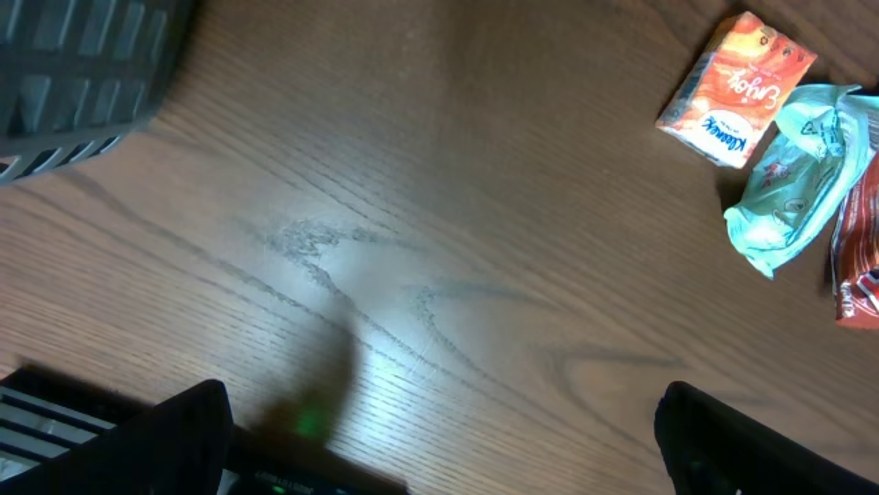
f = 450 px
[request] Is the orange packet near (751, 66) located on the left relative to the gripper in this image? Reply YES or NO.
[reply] NO
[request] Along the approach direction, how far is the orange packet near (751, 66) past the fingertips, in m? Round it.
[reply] 0.20 m
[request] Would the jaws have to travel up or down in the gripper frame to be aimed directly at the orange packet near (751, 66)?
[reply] up
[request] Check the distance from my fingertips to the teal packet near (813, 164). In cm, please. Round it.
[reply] 30 cm
